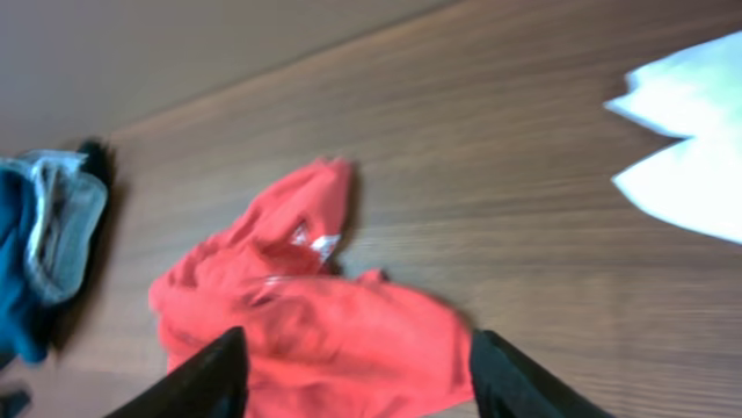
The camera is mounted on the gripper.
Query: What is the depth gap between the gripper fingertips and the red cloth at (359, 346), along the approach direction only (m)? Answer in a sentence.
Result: Only counting the approach direction, the red cloth at (359, 346) is forward of the fingertip plane by 0.149m.
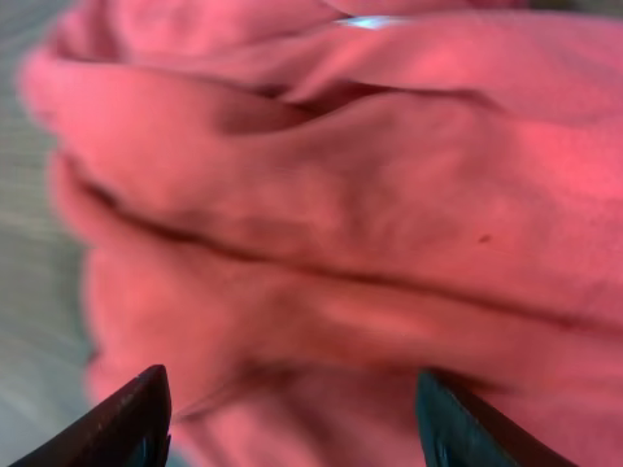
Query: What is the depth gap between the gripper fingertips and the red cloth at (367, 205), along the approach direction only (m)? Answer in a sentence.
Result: Only counting the approach direction, the red cloth at (367, 205) is forward of the fingertip plane by 0.028m.
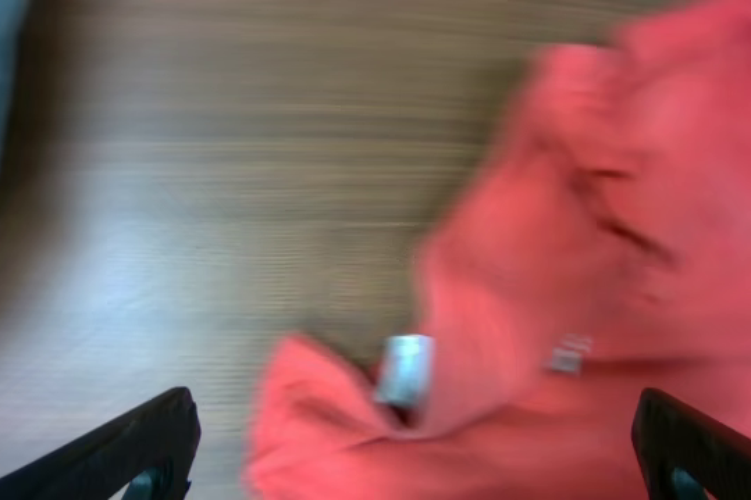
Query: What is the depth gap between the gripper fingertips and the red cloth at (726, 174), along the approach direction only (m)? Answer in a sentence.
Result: Only counting the approach direction, the red cloth at (726, 174) is forward of the fingertip plane by 0.165m.
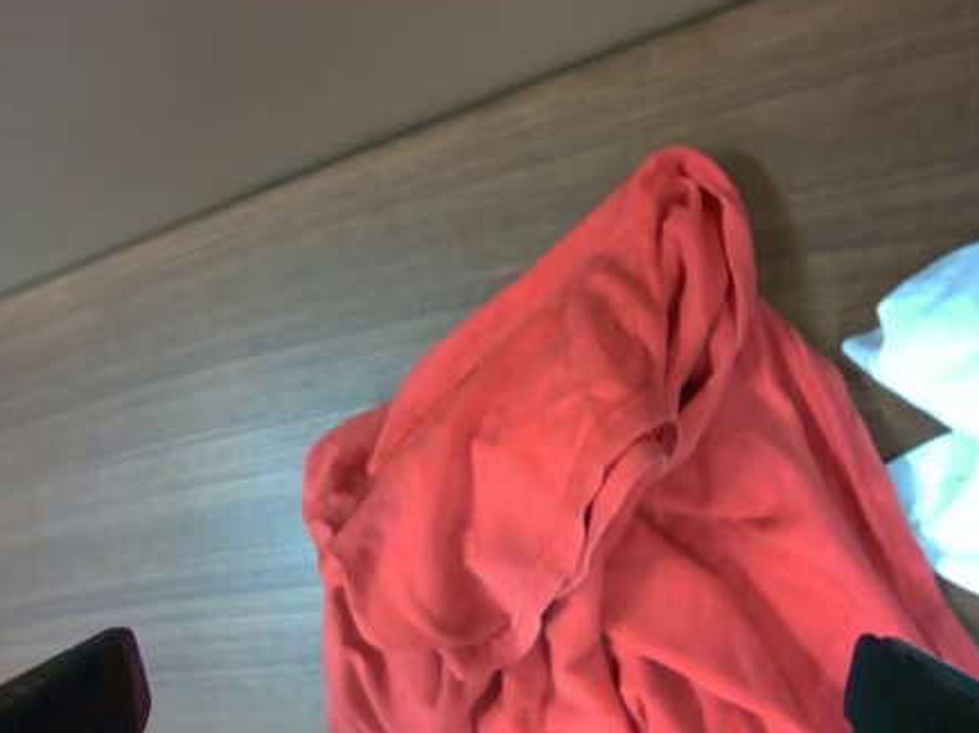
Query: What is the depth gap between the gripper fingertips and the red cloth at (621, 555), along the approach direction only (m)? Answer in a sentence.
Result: Only counting the approach direction, the red cloth at (621, 555) is forward of the fingertip plane by 0.173m.
